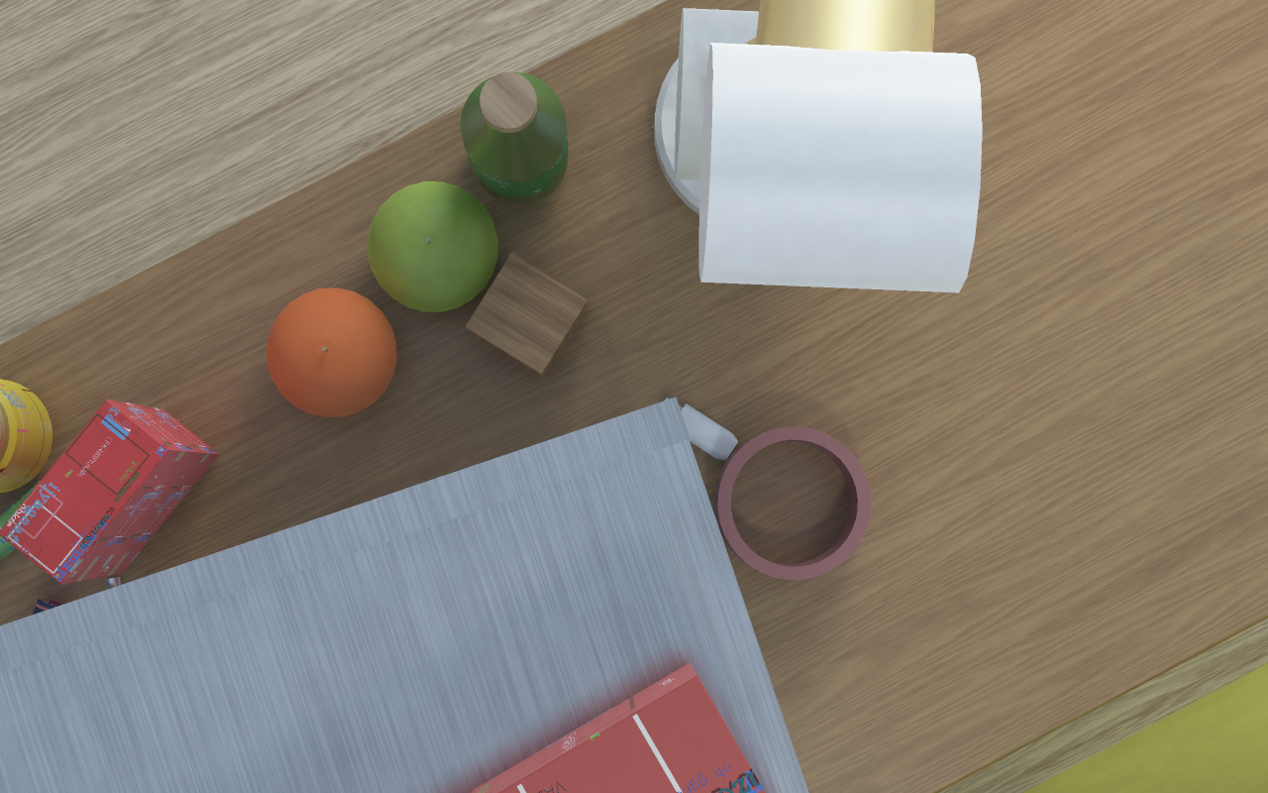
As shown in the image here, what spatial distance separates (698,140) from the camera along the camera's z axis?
4.640 ft

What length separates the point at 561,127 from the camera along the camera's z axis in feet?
4.726

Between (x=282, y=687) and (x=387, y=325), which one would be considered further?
(x=387, y=325)

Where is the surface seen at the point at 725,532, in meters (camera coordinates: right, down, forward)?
(0.055, 0.081, 1.532)

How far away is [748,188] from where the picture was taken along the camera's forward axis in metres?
0.994

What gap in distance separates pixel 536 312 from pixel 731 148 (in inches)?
21.52

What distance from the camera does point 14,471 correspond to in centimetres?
149.9

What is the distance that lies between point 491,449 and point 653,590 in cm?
59.8

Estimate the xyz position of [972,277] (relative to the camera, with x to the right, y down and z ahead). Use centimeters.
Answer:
(21.0, -7.4, 158.8)

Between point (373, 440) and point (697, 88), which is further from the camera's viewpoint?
point (373, 440)

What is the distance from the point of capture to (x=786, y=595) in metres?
1.579

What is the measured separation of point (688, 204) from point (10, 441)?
429mm

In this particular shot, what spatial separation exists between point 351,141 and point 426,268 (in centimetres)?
84.1

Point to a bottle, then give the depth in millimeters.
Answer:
[515,137], 1390 millimeters

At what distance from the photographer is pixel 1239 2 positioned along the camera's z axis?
1.597 metres

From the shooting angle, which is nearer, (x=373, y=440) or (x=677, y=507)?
(x=677, y=507)

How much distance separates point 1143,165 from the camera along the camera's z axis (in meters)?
1.592

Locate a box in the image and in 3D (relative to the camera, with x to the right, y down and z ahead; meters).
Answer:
(108, 493), at (-0.285, 0.052, 1.389)

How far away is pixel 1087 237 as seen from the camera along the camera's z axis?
159.0cm
